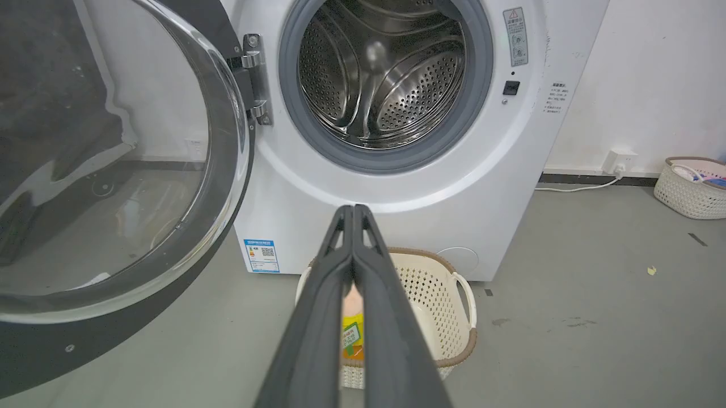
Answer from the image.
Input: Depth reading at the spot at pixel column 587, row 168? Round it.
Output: 107 centimeters
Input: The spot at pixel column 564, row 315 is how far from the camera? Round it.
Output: 63 centimeters
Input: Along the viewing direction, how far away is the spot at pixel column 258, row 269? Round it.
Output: 68 centimeters
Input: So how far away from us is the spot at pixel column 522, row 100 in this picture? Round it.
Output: 44 centimeters
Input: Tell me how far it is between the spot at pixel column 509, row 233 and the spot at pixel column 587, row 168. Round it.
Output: 80 centimeters
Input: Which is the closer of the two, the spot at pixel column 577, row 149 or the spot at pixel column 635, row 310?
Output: The spot at pixel column 635, row 310
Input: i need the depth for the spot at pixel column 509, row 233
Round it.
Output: 58 centimeters
